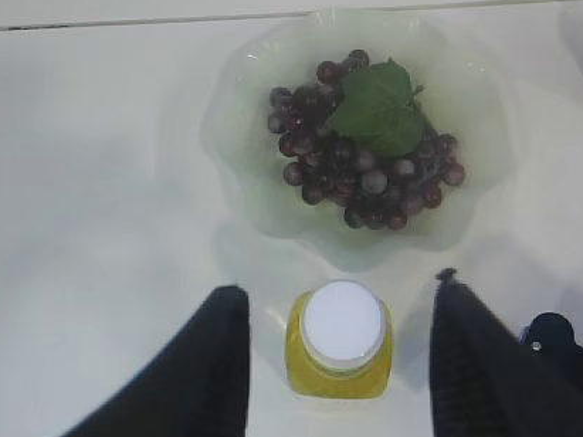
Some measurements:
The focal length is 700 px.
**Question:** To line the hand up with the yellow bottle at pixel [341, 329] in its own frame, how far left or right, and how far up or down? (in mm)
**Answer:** 3 to the right and 121 down

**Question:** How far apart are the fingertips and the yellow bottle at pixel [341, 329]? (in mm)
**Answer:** 211

